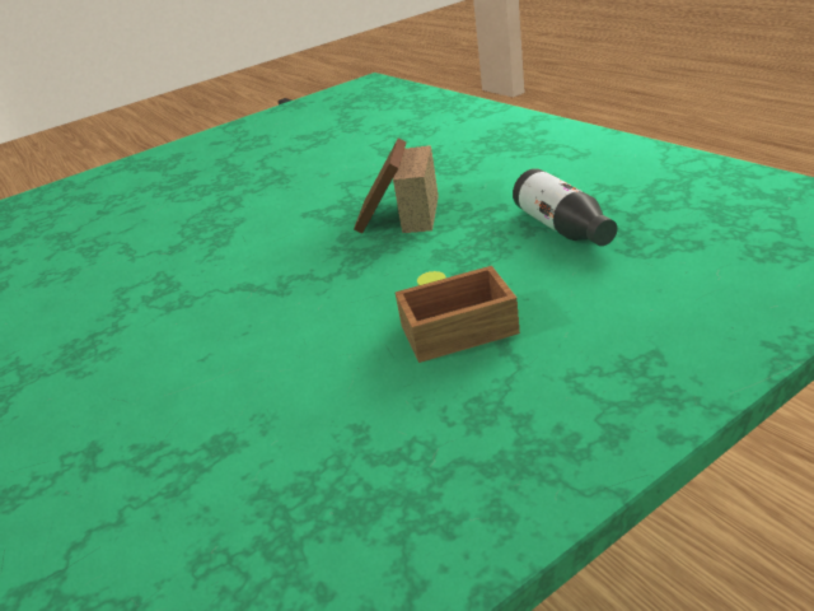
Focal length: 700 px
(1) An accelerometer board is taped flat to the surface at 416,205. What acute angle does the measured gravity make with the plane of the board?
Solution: 0 degrees
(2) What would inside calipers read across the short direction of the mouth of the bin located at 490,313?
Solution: 2 inches
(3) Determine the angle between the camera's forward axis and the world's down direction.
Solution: 57 degrees
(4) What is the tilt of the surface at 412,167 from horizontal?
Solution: 0 degrees
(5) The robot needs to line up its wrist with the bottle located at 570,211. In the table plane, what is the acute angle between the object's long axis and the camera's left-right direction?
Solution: 66 degrees
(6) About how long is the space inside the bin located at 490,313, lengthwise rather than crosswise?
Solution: 3 inches
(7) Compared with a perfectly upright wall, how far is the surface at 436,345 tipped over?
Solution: 0 degrees
